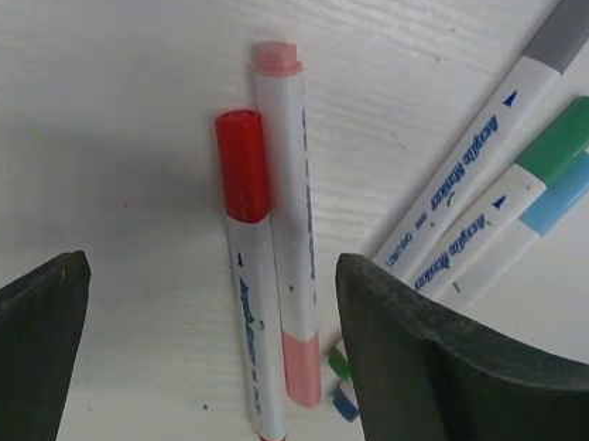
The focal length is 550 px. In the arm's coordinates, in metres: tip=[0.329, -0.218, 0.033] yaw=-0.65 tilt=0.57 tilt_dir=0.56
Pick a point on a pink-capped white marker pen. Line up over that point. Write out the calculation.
Pink-capped white marker pen: pixel (288, 212)
Going straight down, the gripper lands at: (199, 234)
Gap right in the picture ≈ 0.026 m
Gap up in the picture ≈ 0.007 m
Picture right, in the arm's axes = (cos(yaw), sin(yaw)) = (cos(-0.65), sin(-0.65)) = (0.796, -0.605)
Picture up, in the arm's axes = (-sin(yaw), cos(yaw)) = (0.605, 0.796)
Move = gap right × picture right + gap up × picture up = 0.026 × (0.796, -0.605) + 0.007 × (0.605, 0.796) = (0.025, -0.010) m
Target = tip + move = (0.329, -0.218) + (0.025, -0.010) = (0.354, -0.228) m
Length of the move = √(0.025² + (-0.010)²) = 0.027 m
Already lined up (within 0.02 m)? 0.027 ≥ 0.02, so no
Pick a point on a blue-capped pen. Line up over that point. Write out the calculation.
Blue-capped pen: pixel (547, 204)
Going straight down, the gripper lands at: (199, 234)
Gap right in the picture ≈ 0.115 m
Gap up in the picture ≈ 0.003 m
Picture right, in the arm's axes = (cos(yaw), sin(yaw)) = (cos(-0.65), sin(-0.65)) = (0.796, -0.605)
Picture up, in the arm's axes = (-sin(yaw), cos(yaw)) = (0.605, 0.796)
Move = gap right × picture right + gap up × picture up = 0.115 × (0.796, -0.605) + 0.003 × (0.605, 0.796) = (0.093, -0.067) m
Target = tip + move = (0.329, -0.218) + (0.093, -0.067) = (0.422, -0.285) m
Length of the move = √(0.093² + (-0.067)²) = 0.115 m
Already lined up (within 0.02 m)? 0.115 ≥ 0.02, so no
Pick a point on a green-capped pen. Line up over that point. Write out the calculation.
Green-capped pen: pixel (567, 137)
Going straight down, the gripper lands at: (199, 234)
Gap right in the picture ≈ 0.116 m
Gap up in the picture ≈ 0.026 m
Picture right, in the arm's axes = (cos(yaw), sin(yaw)) = (cos(-0.65), sin(-0.65)) = (0.796, -0.605)
Picture up, in the arm's axes = (-sin(yaw), cos(yaw)) = (0.605, 0.796)
Move = gap right × picture right + gap up × picture up = 0.116 × (0.796, -0.605) + 0.026 × (0.605, 0.796) = (0.108, -0.049) m
Target = tip + move = (0.329, -0.218) + (0.108, -0.049) = (0.437, -0.267) m
Length of the move = √(0.108² + (-0.049)²) = 0.119 m
Already lined up (within 0.02 m)? 0.119 ≥ 0.02, so no
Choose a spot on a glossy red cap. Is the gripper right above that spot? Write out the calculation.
Glossy red cap: pixel (242, 167)
Going straight down, the gripper lands at: (199, 234)
Gap right in the picture ≈ 0.011 m
Gap up in the picture ≈ 0.023 m
Picture right, in the arm's axes = (cos(yaw), sin(yaw)) = (cos(-0.65), sin(-0.65)) = (0.796, -0.605)
Picture up, in the arm's axes = (-sin(yaw), cos(yaw)) = (0.605, 0.796)
Move = gap right × picture right + gap up × picture up = 0.011 × (0.796, -0.605) + 0.023 × (0.605, 0.796) = (0.023, 0.012) m
Target = tip + move = (0.329, -0.218) + (0.023, 0.012) = (0.352, -0.206) m
Length of the move = √(0.023² + 0.012²) = 0.026 m
Lined up (within 0.02 m)? 0.026 ≥ 0.02, so no
